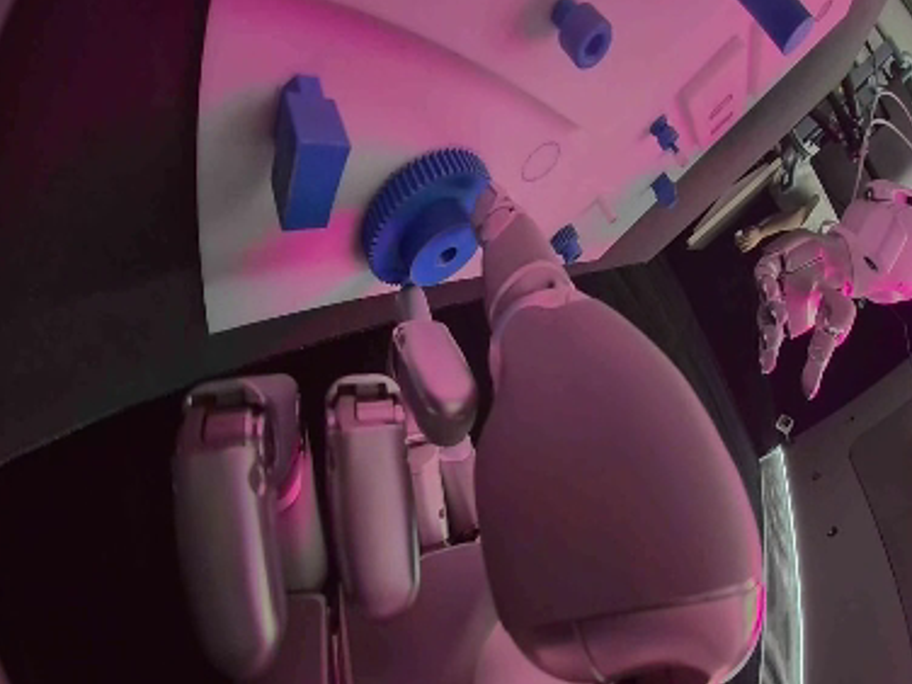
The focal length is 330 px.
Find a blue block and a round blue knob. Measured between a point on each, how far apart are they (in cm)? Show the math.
Blue block: at (309, 161), depth: about 5.6 cm
Round blue knob: at (585, 35), depth: about 6.6 cm
Gap in the image plane: about 6.8 cm
Depth gap = 6.6 - 5.6 = 1.0 cm
Total distance = sqrt(gap in the image plane^2 + depth gap^2) = sqrt(6.8^2 + 1.0^2) = 6.9 cm
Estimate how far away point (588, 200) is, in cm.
22.8
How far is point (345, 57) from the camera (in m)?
0.064
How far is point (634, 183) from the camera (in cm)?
25.1
